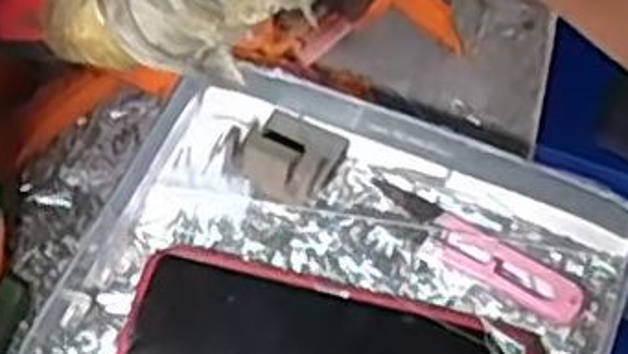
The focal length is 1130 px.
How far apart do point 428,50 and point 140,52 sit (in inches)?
8.73

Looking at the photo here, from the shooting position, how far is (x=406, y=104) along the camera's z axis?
0.550 meters

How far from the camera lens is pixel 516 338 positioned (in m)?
0.486

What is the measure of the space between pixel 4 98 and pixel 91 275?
0.095m

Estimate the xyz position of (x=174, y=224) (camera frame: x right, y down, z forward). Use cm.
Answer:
(-6.2, 2.1, 49.9)

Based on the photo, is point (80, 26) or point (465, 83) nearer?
point (80, 26)

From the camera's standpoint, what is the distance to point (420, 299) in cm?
48.5

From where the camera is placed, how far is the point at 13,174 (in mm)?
505

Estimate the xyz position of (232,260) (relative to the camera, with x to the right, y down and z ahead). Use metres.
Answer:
(-0.034, 0.035, 0.477)

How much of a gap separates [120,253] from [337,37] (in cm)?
15.8

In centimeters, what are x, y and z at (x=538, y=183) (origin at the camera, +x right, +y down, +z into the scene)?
(9.7, 0.3, 50.2)

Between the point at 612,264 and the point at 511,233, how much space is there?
1.76 inches

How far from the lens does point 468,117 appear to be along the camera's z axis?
0.551 m

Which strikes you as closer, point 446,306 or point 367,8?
point 446,306

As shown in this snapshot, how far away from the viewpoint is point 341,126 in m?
0.519

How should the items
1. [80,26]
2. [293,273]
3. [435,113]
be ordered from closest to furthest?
[80,26] → [293,273] → [435,113]

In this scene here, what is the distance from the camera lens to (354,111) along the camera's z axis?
514 millimetres

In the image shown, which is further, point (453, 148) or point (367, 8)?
point (367, 8)

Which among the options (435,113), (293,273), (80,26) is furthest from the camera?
(435,113)

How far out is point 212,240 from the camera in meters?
0.496

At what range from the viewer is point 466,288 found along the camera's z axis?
0.494 m

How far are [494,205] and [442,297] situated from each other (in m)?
0.051

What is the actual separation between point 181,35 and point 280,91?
0.154 meters
